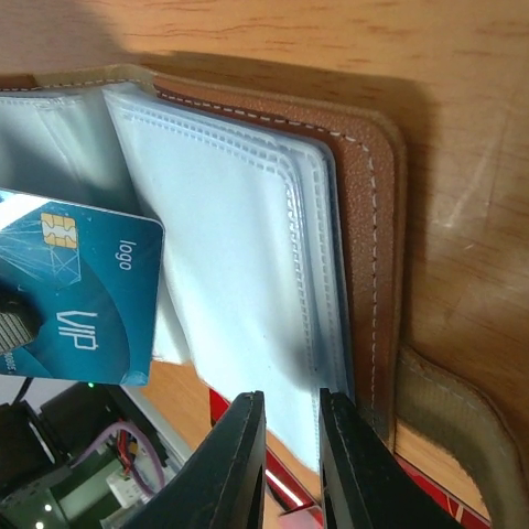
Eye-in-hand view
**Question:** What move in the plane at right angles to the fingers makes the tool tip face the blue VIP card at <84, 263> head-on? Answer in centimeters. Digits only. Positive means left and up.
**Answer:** (+5.9, +1.8)

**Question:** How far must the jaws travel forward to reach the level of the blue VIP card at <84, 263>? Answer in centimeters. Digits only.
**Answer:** 3.8

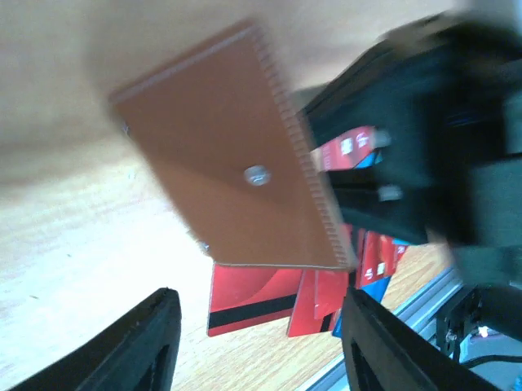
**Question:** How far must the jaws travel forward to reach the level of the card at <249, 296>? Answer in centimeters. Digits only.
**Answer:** 8.8

